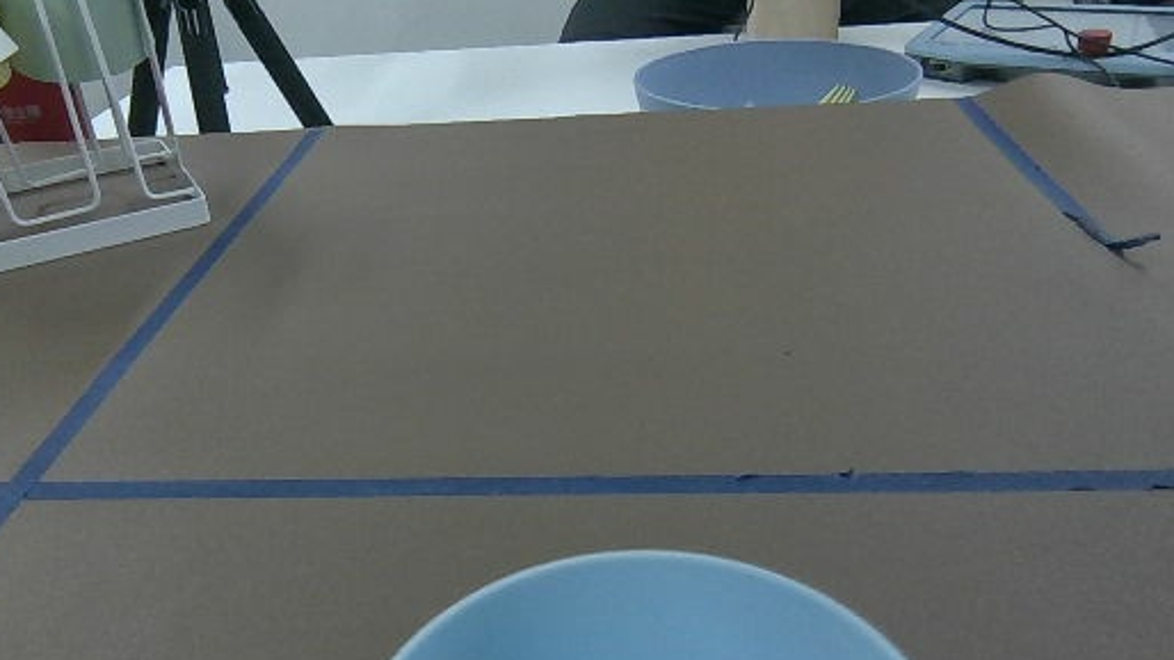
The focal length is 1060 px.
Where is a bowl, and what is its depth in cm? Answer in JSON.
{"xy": [752, 71], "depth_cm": 82.5}
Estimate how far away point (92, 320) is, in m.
0.46
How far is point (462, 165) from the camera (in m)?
0.60
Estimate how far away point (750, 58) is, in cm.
82.6
